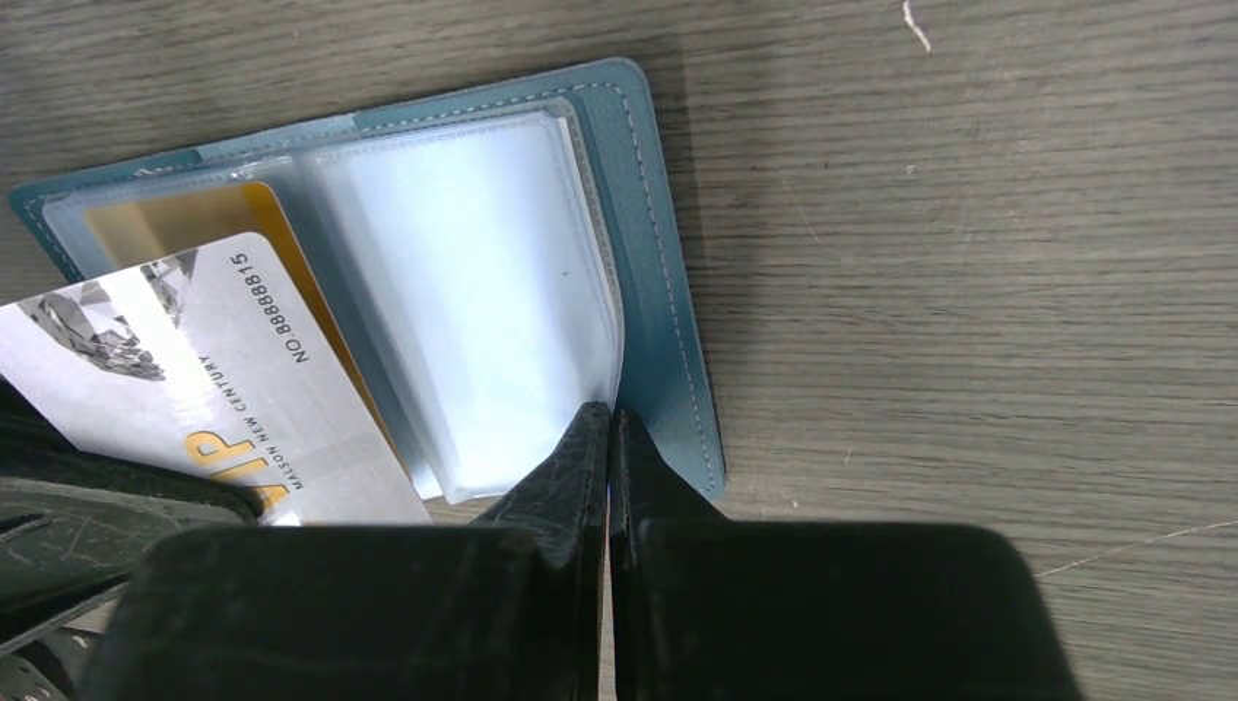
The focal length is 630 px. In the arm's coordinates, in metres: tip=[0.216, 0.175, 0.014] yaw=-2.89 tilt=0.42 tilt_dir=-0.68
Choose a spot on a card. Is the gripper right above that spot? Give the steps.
Card: pixel (170, 358)
Where the gripper would land: (616, 410)
Error right in the image ≈ -0.080 m
Error up in the image ≈ 0.027 m
Image right, in the arm's axes = (cos(yaw), sin(yaw)) = (cos(-2.89), sin(-2.89)) = (-0.969, -0.249)
Image up, in the arm's axes = (-sin(yaw), cos(yaw)) = (0.249, -0.969)
Move = error right × image right + error up × image up = -0.080 × (-0.969, -0.249) + 0.027 × (0.249, -0.969) = (0.084, -0.006) m
Goal = tip + move = (0.216, 0.175) + (0.084, -0.006) = (0.300, 0.169) m
Length of the move = √(0.084² + (-0.006)²) = 0.084 m
Lined up (within 0.02 m)? 0.084 ≥ 0.02, so no
